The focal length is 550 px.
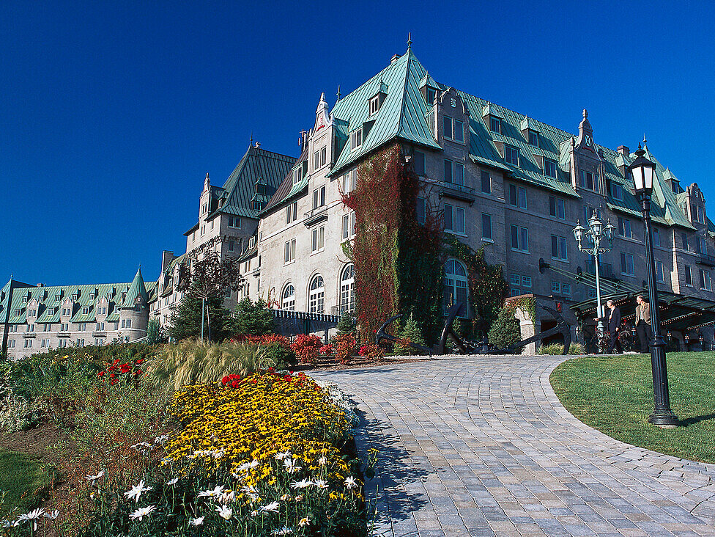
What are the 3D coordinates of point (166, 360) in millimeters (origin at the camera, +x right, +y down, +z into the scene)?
(-4040, 1945, 11632)

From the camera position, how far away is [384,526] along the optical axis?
5.57m

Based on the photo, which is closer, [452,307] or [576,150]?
[452,307]

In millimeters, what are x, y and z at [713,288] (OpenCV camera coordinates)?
(34069, 1923, 52766)

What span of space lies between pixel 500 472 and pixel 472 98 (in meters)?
39.7

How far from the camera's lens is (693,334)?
1679 inches

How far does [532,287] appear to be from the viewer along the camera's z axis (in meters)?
37.7

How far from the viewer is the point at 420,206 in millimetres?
33391

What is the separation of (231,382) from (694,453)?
758cm

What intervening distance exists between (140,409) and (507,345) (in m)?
25.9

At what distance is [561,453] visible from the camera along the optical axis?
8.30 metres

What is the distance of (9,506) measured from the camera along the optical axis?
21.7 ft

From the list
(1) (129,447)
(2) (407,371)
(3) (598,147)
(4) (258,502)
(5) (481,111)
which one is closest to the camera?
(4) (258,502)

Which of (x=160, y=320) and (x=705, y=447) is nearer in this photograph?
(x=705, y=447)

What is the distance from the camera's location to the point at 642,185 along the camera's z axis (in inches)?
450

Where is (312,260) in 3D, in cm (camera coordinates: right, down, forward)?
(-318, -54, 3874)

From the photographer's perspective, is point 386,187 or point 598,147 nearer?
point 386,187

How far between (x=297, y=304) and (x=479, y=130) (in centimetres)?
1815

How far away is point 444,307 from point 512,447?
24171 millimetres

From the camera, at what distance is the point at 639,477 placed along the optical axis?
23.7ft

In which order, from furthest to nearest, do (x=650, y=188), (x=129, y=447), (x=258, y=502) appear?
(x=650, y=188) → (x=129, y=447) → (x=258, y=502)

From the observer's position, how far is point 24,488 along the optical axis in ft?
23.3

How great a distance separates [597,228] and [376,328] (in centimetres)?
1297
